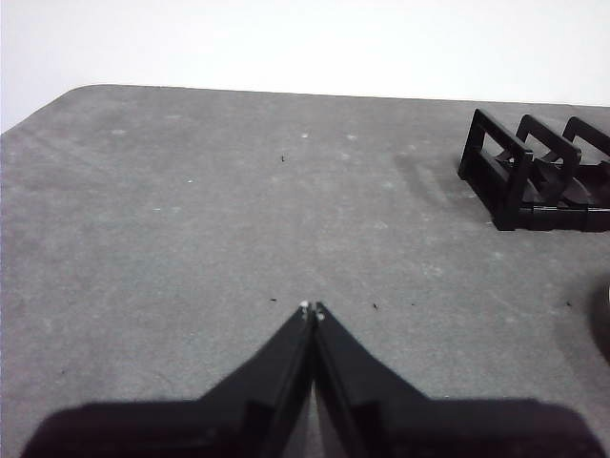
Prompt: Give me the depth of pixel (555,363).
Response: Roughly 275mm from the viewpoint.

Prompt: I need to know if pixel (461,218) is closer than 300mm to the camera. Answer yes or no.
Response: No

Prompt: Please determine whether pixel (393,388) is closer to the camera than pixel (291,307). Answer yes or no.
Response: Yes

